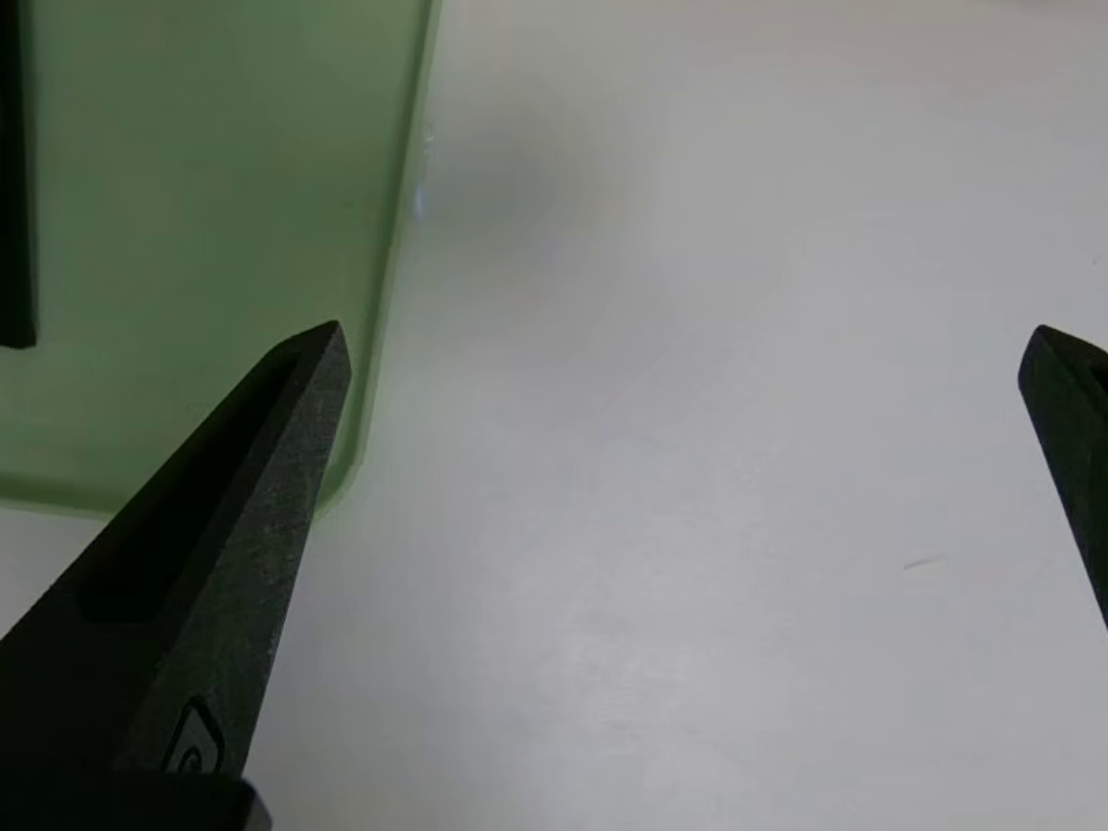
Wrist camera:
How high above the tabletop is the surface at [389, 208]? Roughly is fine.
0.00 m
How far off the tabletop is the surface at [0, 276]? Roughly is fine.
0.02 m
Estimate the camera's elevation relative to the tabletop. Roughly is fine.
0.30 m
